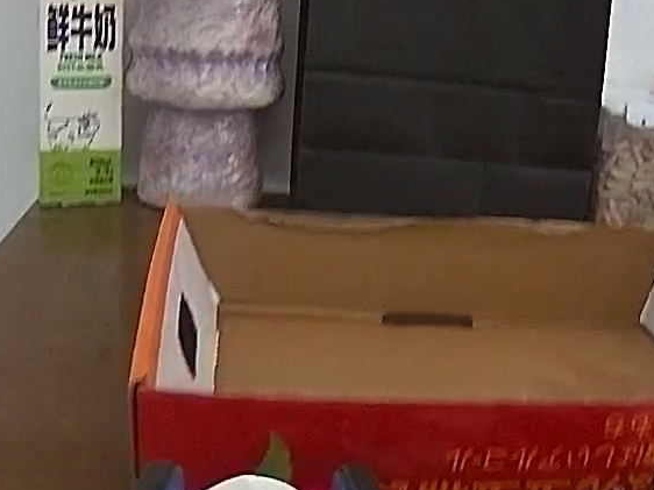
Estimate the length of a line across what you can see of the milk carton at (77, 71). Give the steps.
Actual span ≈ 7.3 cm
Opposite edges: (39, 71), (123, 72)
Span in pixels = √((123 - 39)² + (72 - 71)²) = 84 px
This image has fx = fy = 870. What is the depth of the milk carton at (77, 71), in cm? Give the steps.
Distance from the camera = focal length · actual span / span in pixels = 870 · 7.3 / 84 = 75.6 cm
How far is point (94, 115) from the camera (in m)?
0.73
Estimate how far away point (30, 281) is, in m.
0.59
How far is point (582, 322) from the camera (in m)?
0.56
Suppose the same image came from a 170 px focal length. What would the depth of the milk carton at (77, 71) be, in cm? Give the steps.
Distance from the camera = focal length · actual span / span in pixels = 170 · 7.3 / 84 = 14.8 cm
